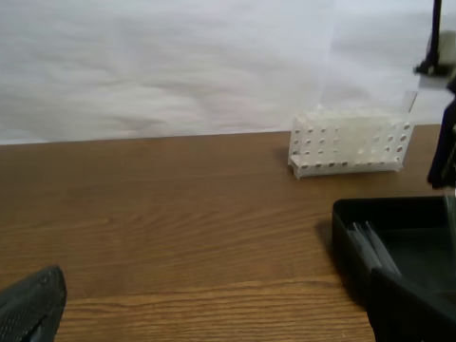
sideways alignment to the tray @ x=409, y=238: Right: 21.8 centimetres.
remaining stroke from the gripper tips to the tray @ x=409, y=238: 23.1 centimetres.
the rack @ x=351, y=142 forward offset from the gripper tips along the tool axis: 38.1 centimetres.
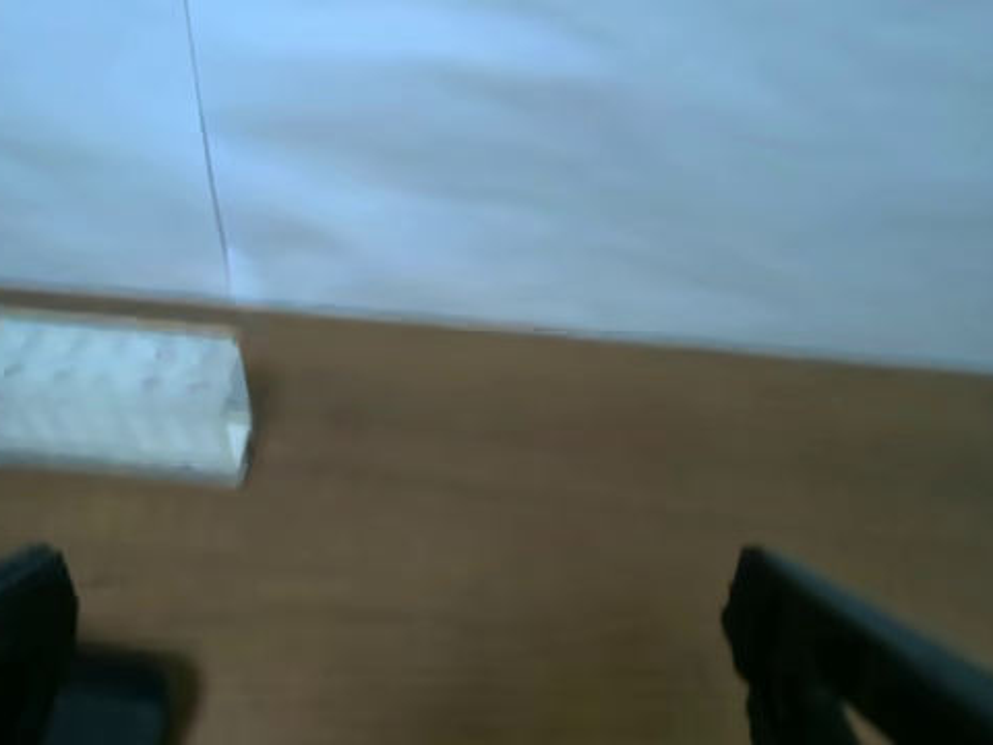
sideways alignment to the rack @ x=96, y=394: Left: 19.0 centimetres.
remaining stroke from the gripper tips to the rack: 28.2 centimetres.
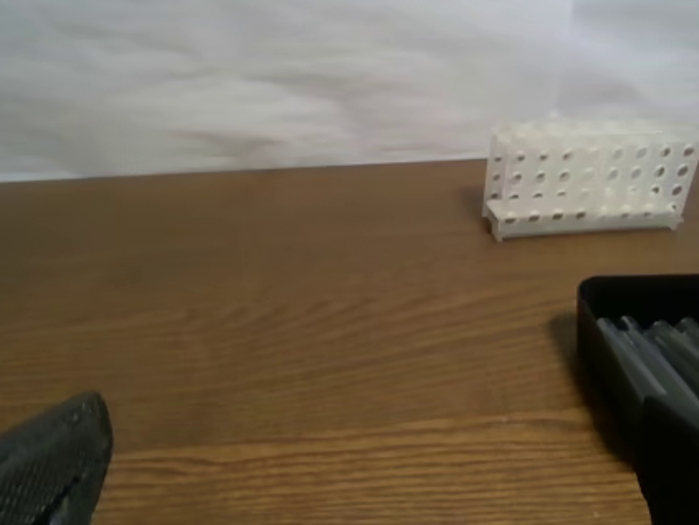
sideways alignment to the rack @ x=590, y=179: Right: 17.0 centimetres.
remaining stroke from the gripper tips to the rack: 37.8 centimetres.
